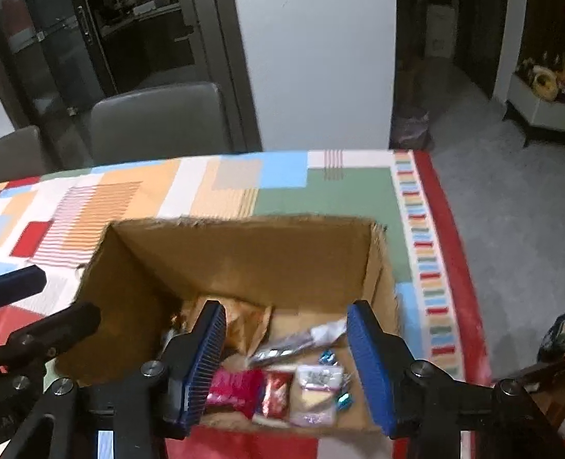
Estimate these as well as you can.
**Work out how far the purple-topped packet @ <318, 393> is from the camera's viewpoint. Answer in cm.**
roughly 25.7 centimeters

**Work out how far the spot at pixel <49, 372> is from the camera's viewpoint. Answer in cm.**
roughly 31.2 centimeters

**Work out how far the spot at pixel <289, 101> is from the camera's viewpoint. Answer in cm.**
roughly 127.1 centimeters

